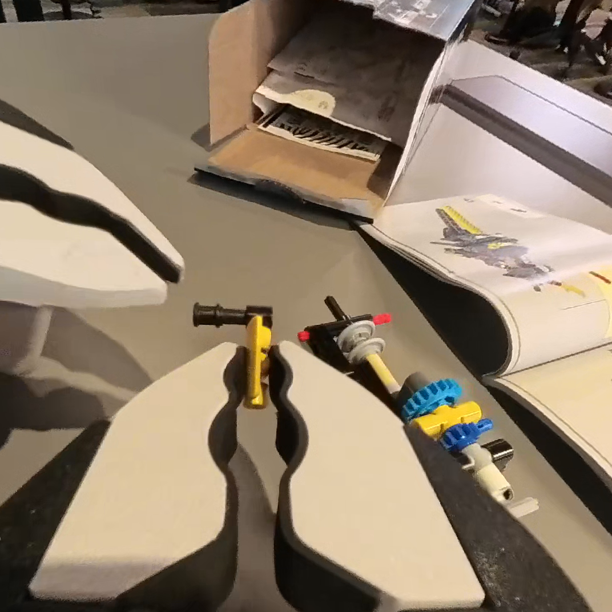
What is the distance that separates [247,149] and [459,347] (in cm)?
23.9

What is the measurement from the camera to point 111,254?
0.407ft

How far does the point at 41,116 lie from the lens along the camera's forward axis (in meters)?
0.39

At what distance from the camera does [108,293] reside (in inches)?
4.81

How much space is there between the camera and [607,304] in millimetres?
254

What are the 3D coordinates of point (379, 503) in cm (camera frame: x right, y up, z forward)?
(1.2, -3.4, 7.5)

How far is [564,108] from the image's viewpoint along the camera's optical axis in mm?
567

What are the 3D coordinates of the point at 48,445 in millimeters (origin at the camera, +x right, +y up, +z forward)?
(-111, -60, 179)

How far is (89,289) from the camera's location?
0.12 meters

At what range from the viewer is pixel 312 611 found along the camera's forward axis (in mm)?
67

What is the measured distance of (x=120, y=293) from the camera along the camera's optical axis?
4.87 inches

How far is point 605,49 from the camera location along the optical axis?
12.416 feet

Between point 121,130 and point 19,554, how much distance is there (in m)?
0.40

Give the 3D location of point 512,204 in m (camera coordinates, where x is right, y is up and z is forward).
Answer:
(0.147, 0.069, 0.372)
